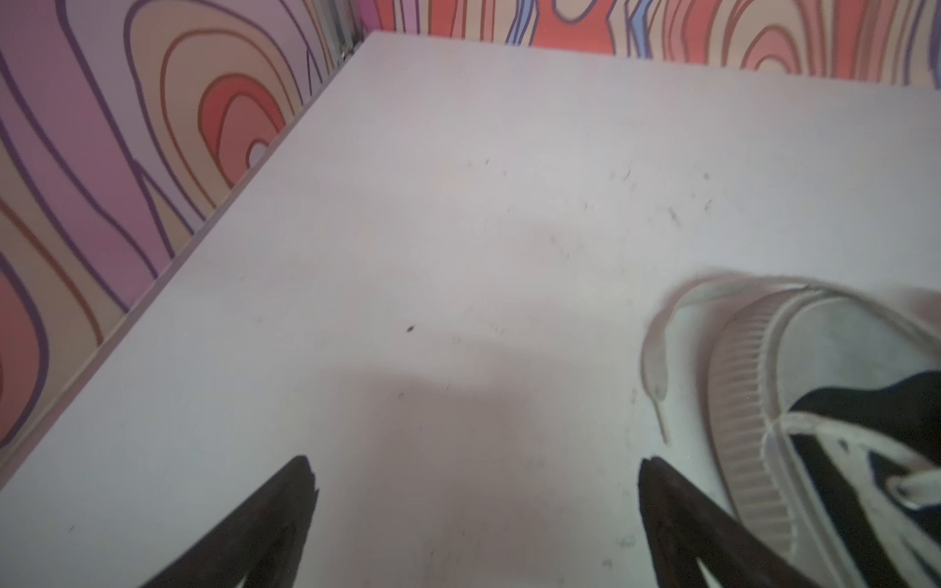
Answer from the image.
For the fingers to line up with the shoe, the hand should shift 137 mm right.
The along-axis distance from the fingertips to the shoe works out to 35 mm.
